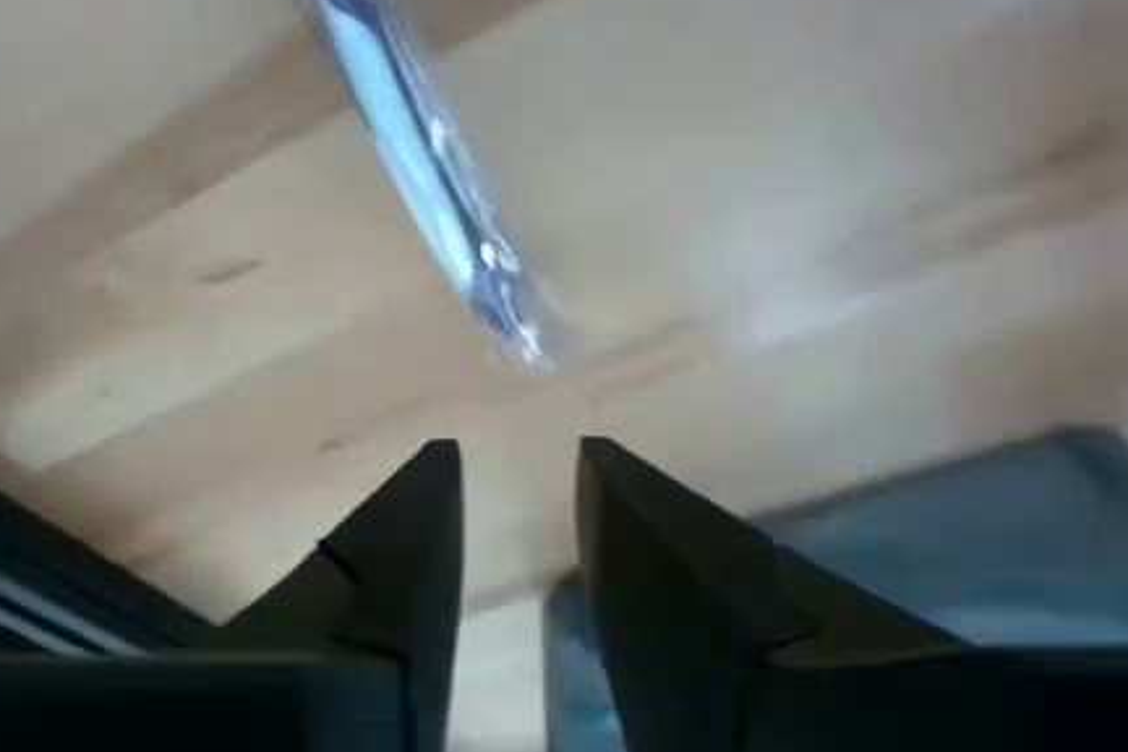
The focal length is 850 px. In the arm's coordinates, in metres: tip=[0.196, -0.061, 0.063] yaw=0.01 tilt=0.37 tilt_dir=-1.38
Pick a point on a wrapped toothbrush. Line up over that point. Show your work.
Wrapped toothbrush: at (395, 113)
Going straight down, the gripper lands at: (484, 176)
Offset right in the picture ≈ -0.017 m
Offset up in the picture ≈ 0.016 m
Picture right, in the arm's axes = (cos(yaw), sin(yaw)) = (cos(0.01), sin(0.01)) = (1.000, 0.010)
Picture up, in the arm's axes = (-sin(yaw), cos(yaw)) = (-0.010, 1.000)
Move = offset right × picture right + offset up × picture up = -0.017 × (1.000, 0.010) + 0.016 × (-0.010, 1.000) = (-0.017, 0.016) m
New position = tip + move = (0.196, -0.061) + (-0.017, 0.016) = (0.179, -0.045) m
Length of the move = √((-0.017)² + 0.016²) = 0.023 m
Lined up before the move (within 0.02 m)? 0.023 ≥ 0.02, so no
